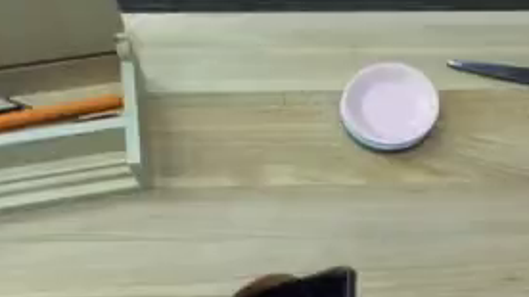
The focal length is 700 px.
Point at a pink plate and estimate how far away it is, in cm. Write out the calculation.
Location: (390, 98)
Edges: (340, 107), (437, 107)
Apparent span = 437 - 340 = 97 px
Real span ≈ 8.0 cm
Distance = focal length * real span / apparent span = 700 * 8.0 / 97 = 57.7 cm
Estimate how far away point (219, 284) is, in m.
0.52
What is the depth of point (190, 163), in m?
0.57
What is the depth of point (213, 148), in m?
0.57
